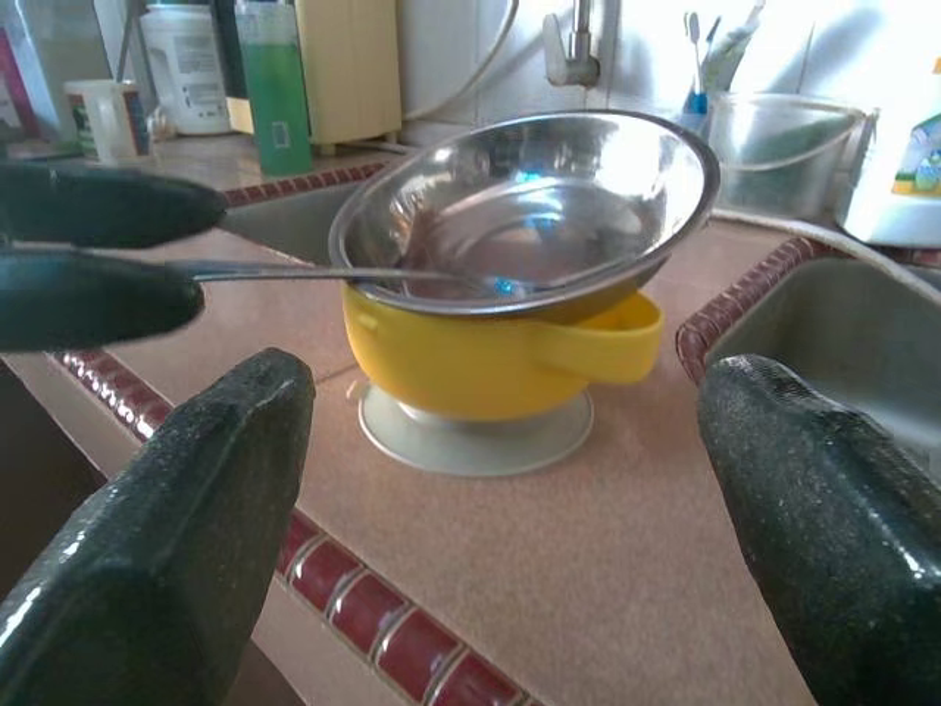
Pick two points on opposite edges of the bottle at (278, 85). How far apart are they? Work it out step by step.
Actual size: about 6.0 cm
Edge pixels: (247, 90), (303, 82)
Size in pixels = sqrt((303 - 247)^2 + (90 - 82)^2) = 57 px
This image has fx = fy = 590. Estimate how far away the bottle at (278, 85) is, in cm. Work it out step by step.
Depth = focal length * actual size / size in pixels = 590 * 6.0 / 57 = 62.1 cm
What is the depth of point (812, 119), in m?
0.452
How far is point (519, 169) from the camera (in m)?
0.281
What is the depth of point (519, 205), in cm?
27.3
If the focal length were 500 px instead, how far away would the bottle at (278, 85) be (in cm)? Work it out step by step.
Depth = focal length * actual size / size in pixels = 500 * 6.0 / 57 = 52.6 cm
